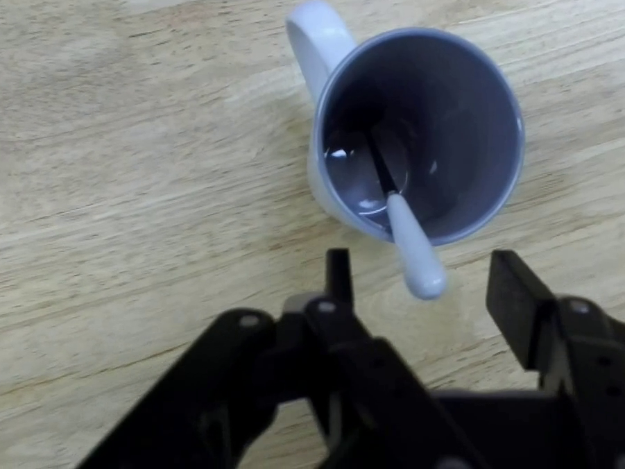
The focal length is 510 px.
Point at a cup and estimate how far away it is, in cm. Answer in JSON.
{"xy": [417, 75], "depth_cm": 23.2}
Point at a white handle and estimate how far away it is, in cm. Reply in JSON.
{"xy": [321, 39], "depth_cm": 21.3}
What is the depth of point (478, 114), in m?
0.221
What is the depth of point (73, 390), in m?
0.300
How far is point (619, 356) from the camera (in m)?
0.097
